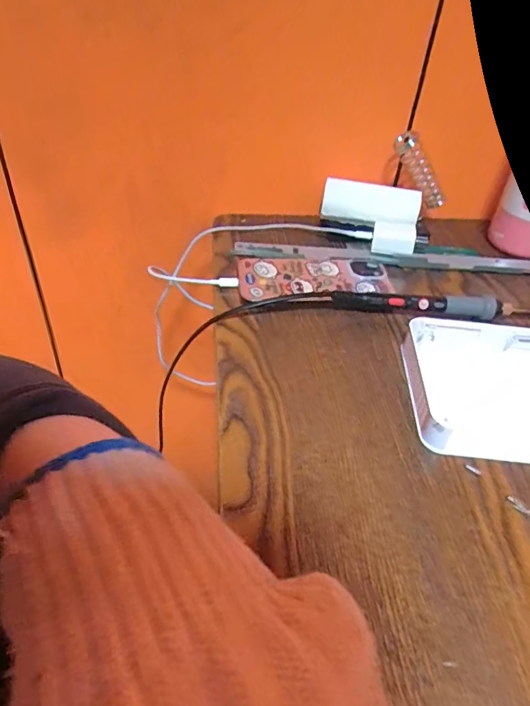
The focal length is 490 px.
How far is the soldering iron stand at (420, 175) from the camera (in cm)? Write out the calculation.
Edge pixels: (402, 133), (436, 209)
Actual size ≈ 8.7 cm
Size in the image = sqrt((436 - 402)^2 + (209 - 133)^2) = 83 px
Depth = focal length * actual size / size in the image = 490 * 8.7 / 83 = 51.4 cm
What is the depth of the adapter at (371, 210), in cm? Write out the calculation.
Edge pixels: (320, 210), (416, 224)
Actual size ≈ 10.1 cm
Size in the image = sqrt((416 - 320)^2 + (224 - 210)^2) = 97 px
Depth = focal length * actual size / size in the image = 490 * 10.1 / 97 = 51.0 cm
